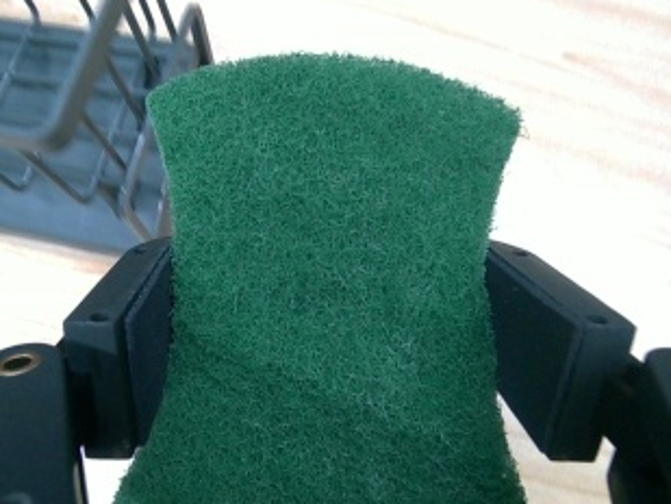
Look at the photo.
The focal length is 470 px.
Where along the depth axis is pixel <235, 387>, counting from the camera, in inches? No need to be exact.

3 in

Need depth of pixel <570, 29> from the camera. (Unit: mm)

254 mm

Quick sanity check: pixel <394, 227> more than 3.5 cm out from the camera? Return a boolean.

true

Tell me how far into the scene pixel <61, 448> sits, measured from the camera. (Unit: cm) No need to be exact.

5 cm

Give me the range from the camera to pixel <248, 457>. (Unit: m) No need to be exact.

0.08 m

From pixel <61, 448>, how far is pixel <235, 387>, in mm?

33 mm

